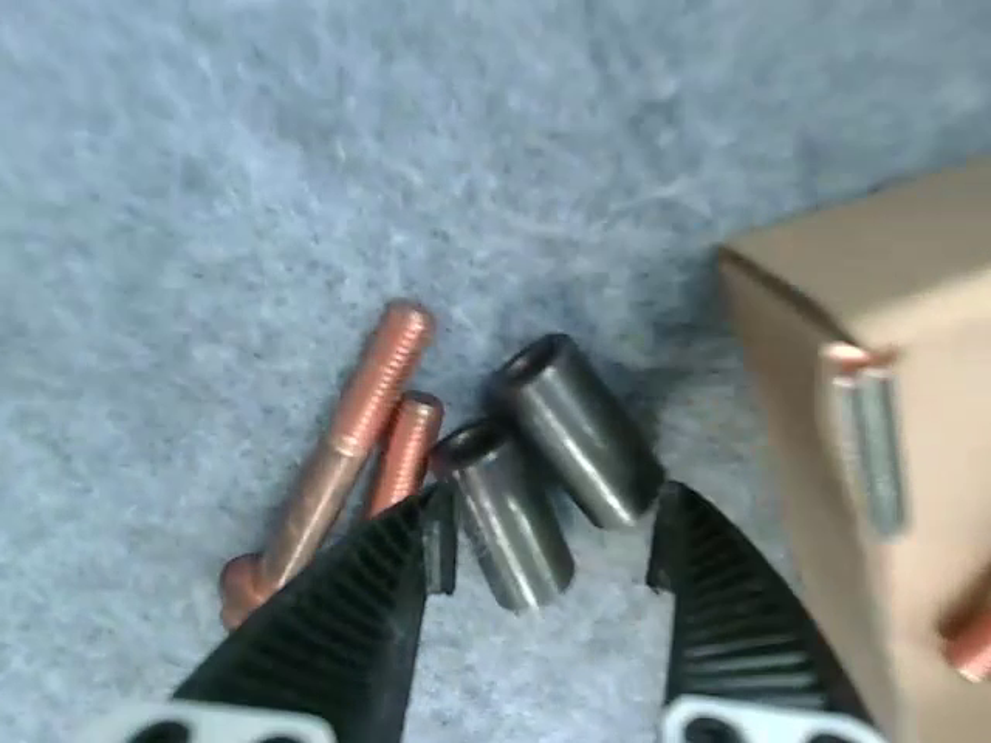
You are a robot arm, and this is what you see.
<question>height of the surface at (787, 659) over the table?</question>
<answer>Its height is 6.0 cm.</answer>
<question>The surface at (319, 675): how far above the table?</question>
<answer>It's 6.0 cm up.</answer>
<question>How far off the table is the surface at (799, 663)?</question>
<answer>It's 6.1 cm up.</answer>
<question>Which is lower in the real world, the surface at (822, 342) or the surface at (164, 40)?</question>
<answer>It's the surface at (164, 40).</answer>
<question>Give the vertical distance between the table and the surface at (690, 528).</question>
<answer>It's 3.4 cm up.</answer>
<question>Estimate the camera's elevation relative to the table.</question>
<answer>The camera is at 12.5 cm.</answer>
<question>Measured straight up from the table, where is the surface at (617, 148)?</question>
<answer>Its height is 0.0 cm.</answer>
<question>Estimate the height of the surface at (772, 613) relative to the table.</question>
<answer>Its height is 5.3 cm.</answer>
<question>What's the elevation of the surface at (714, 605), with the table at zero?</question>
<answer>Its height is 5.0 cm.</answer>
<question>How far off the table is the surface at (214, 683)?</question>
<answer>It's 6.4 cm up.</answer>
